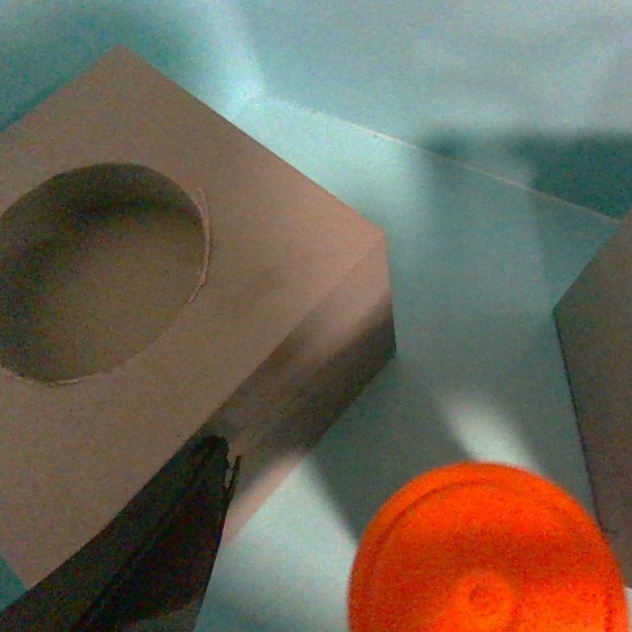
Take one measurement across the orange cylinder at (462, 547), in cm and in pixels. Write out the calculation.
Real span ≈ 4.1 cm
Edge pixels: (360, 547), (608, 547)
Span in pixels = 608 - 360 = 248 px
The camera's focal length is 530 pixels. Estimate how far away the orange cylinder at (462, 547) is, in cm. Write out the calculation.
Depth = focal length · real span / span in pixels = 530 · 4.1 / 248 = 8.8 cm
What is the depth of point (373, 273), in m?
0.117
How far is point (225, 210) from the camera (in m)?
0.112
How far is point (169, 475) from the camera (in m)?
0.084
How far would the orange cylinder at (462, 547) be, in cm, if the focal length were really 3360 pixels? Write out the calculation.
Depth = focal length · real span / span in pixels = 3360 · 4.1 / 248 = 55.5 cm
